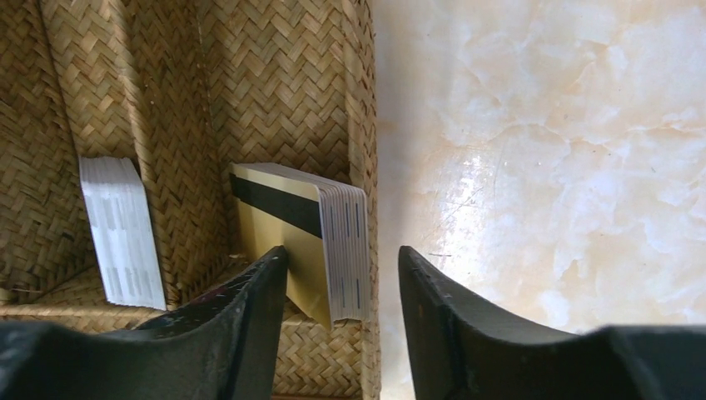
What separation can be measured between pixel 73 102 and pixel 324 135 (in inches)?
5.47

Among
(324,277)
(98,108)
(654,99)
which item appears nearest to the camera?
(324,277)

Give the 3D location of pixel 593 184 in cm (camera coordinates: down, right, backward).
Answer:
(-0.9, 12.3, -18.2)

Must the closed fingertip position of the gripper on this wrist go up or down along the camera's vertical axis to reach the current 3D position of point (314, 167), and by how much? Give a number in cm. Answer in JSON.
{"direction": "up", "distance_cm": 3.9}

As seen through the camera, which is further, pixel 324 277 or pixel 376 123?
pixel 376 123

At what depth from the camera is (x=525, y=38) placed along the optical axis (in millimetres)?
166

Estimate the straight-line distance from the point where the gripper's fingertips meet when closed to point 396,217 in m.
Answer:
0.057

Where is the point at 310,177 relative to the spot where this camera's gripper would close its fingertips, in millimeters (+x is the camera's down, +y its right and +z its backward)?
(-30, -13, 7)

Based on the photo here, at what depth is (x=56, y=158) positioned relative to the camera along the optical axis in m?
0.191

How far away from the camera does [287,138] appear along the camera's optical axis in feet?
0.619

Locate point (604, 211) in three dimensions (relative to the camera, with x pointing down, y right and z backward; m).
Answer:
(0.005, 0.131, -0.186)

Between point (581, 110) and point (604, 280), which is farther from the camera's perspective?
point (604, 280)

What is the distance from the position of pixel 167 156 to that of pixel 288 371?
0.157m

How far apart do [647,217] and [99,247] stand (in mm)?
258

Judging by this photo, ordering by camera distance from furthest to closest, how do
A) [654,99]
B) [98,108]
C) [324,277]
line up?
[98,108]
[654,99]
[324,277]

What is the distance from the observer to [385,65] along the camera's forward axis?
176mm

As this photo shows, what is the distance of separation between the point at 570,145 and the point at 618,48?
47mm

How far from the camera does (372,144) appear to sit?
157mm

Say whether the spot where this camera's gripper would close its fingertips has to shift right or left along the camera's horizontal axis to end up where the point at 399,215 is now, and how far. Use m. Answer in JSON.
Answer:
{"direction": "right", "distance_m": 0.029}

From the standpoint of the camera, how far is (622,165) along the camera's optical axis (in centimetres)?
17.8

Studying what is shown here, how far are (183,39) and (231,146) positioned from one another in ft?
0.179

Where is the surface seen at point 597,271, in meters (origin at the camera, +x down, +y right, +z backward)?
(0.038, 0.134, -0.195)

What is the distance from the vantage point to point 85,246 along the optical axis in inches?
8.22

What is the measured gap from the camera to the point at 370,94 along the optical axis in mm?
144

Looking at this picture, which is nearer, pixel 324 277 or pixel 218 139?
pixel 324 277

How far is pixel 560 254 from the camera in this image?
0.639 ft

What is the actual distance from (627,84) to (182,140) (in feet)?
0.682
